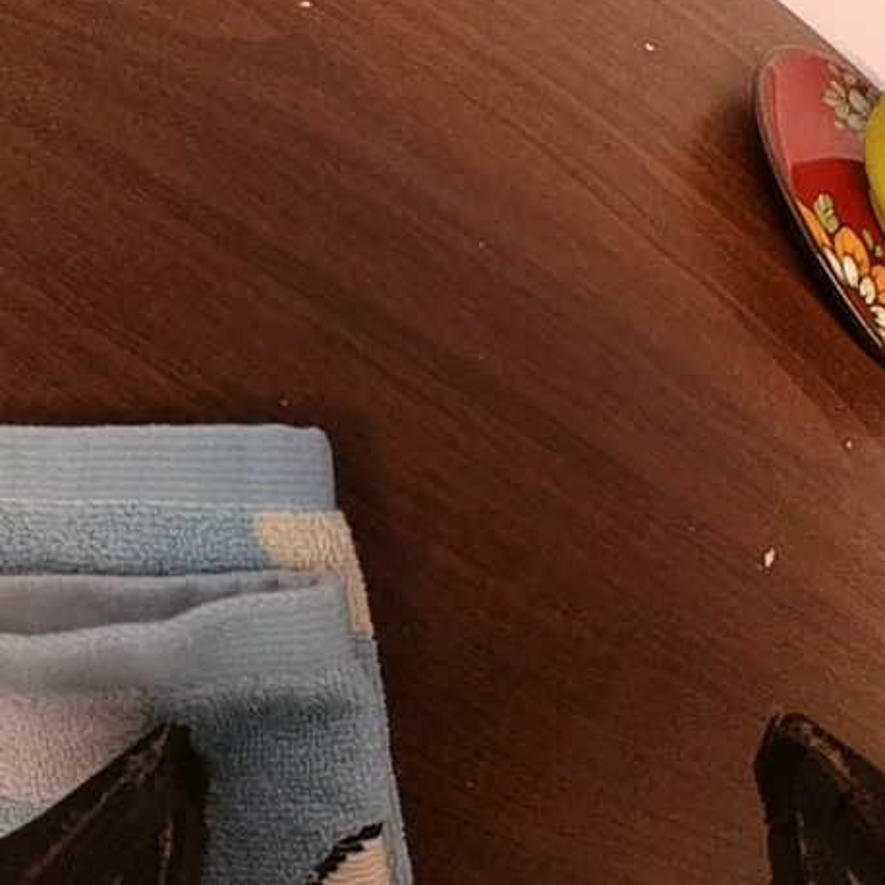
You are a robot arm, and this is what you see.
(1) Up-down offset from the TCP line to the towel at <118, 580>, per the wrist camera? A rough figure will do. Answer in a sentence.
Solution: Relative to where the jaws point in the wrist view, the towel at <118, 580> is 1 inch up.
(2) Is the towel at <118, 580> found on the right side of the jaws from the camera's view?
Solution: no
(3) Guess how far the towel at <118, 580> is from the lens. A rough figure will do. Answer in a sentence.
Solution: The picture puts the towel at <118, 580> at a depth of 4 inches.
